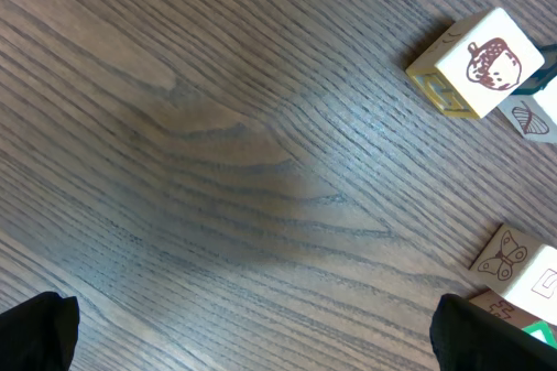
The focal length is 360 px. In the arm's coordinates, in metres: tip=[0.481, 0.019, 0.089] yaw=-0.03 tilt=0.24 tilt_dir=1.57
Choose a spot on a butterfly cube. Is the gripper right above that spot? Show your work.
Butterfly cube: pixel (532, 274)
Where the gripper would land: (242, 214)
Error right in the picture: about 0.131 m
Error up in the picture: about -0.018 m
Picture right, in the arm's axes = (cos(yaw), sin(yaw)) = (cos(-0.03), sin(-0.03)) = (1.000, -0.030)
Picture up, in the arm's axes = (-sin(yaw), cos(yaw)) = (0.030, 1.000)
Move = error right * picture right + error up * picture up = 0.131 * (1.000, -0.030) + (-0.018) * (0.030, 1.000) = (0.130, -0.022) m
New position = tip + move = (0.481, 0.019) + (0.130, -0.022) = (0.611, -0.003) m
Length of the move = sqrt(0.130^2 + (-0.022)^2) = 0.132 m
Lined up (within 0.02 m)? 0.132 >= 0.02, so no
